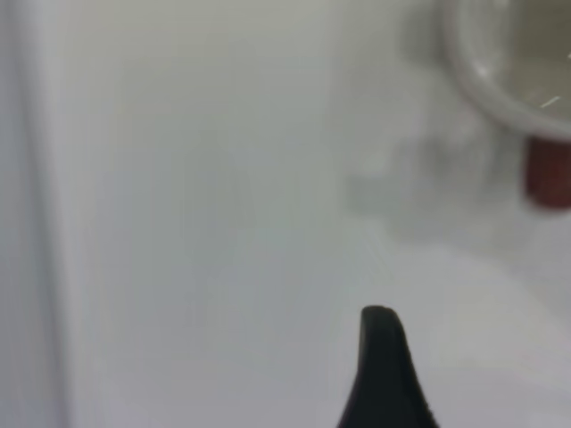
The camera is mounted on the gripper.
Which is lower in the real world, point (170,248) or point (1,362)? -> point (170,248)
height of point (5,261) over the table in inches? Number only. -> 0.7
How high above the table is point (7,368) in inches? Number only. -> 0.9
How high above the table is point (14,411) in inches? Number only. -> 1.0
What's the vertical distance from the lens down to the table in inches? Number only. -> 12.0
